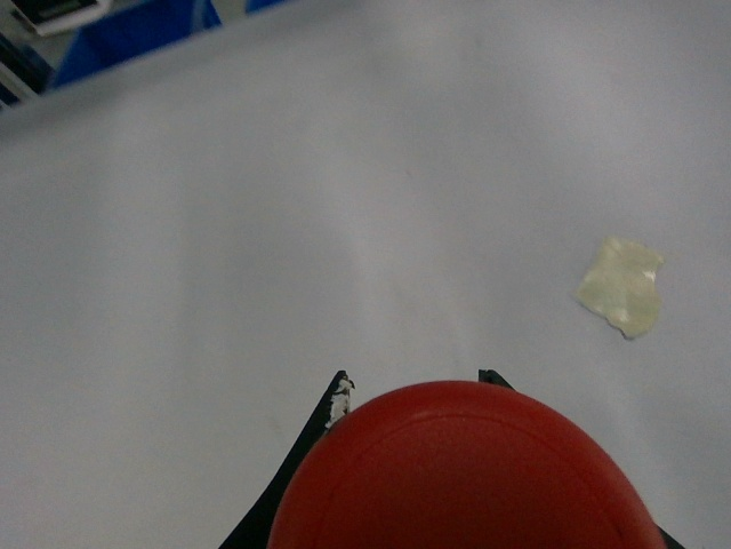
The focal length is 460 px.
> Checking: how far is the point at (x=663, y=302) from my camera right now? Answer in a sentence.
In camera coordinates, the point at (x=663, y=302) has a depth of 156 mm.
> does the red button at (x=463, y=475) sit further than 120 mm away from the lens
Answer yes or no.
No
> How much farther from the camera is the point at (x=441, y=207) than the point at (x=436, y=404)? Answer in a sentence.
The distance from the camera to the point at (x=441, y=207) exceeds that to the point at (x=436, y=404) by 124 mm.
> If I'm looking through this camera, how far away is the point at (x=451, y=387)? Answer in a sentence.
The distance between the lens and the point at (x=451, y=387) is 67 mm.
